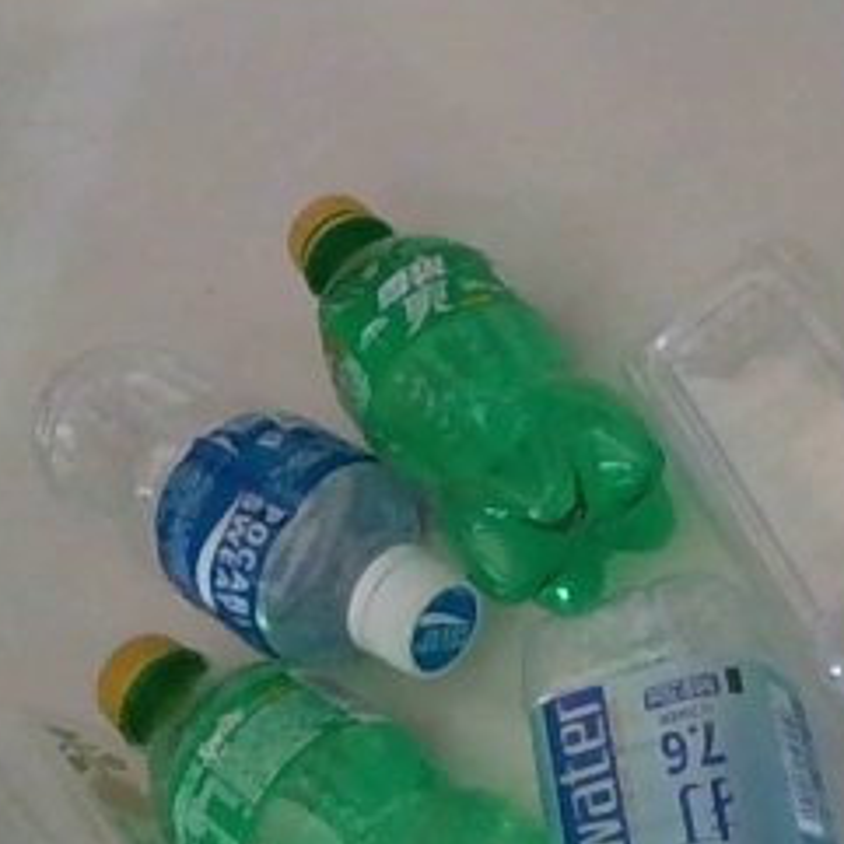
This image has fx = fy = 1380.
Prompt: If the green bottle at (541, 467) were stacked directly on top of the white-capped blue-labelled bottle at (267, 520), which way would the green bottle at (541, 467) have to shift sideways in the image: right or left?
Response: Left

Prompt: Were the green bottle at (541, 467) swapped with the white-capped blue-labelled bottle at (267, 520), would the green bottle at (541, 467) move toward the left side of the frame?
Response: Yes

